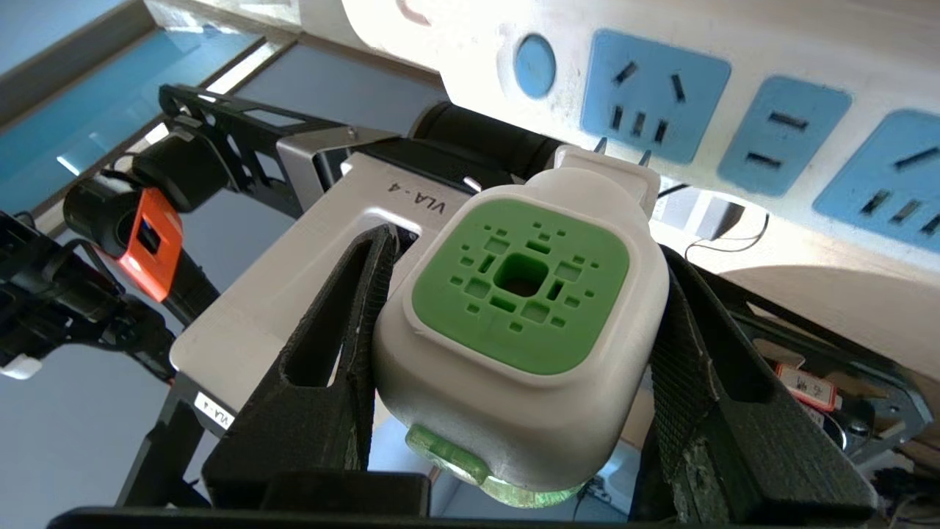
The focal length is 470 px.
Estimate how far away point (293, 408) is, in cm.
7.5
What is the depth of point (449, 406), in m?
0.085
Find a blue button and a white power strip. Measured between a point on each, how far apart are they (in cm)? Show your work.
Blue button: at (533, 56), depth ≈ 14.9 cm
White power strip: at (856, 46), depth ≈ 10.5 cm
Gap in the image plane ≈ 7.0 cm
Depth gap = 14.9 − 10.5 = 4.4 cm
Straight-line distance = √(gap in the image plane² + depth gap²) = √(7.0² + 4.4²) = 8.3 cm
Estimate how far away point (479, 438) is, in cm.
8.5
